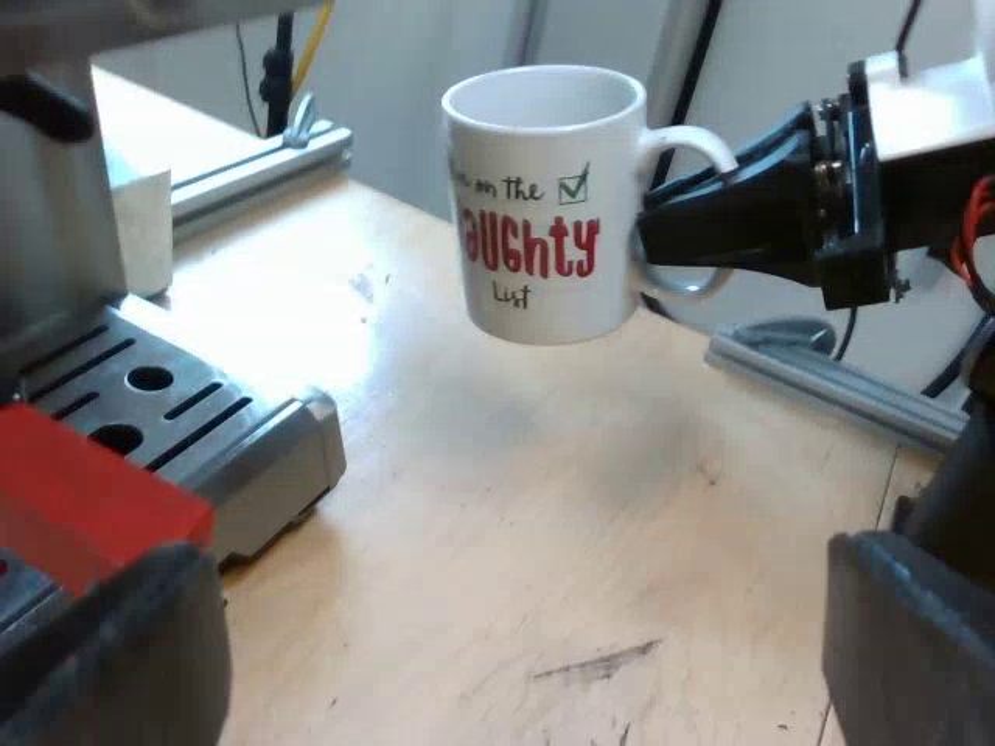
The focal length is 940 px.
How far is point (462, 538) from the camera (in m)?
0.452
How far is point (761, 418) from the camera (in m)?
0.591
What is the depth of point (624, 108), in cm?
38.0
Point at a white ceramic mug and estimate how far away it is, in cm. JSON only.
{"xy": [554, 151], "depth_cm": 34.1}
